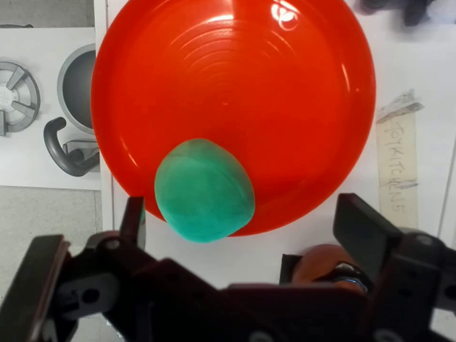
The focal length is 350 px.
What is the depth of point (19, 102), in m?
0.643
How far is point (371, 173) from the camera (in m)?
0.242
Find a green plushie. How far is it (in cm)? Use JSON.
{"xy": [204, 191], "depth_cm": 19.6}
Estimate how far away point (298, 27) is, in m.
0.224
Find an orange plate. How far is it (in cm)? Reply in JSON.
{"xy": [269, 108], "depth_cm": 24.0}
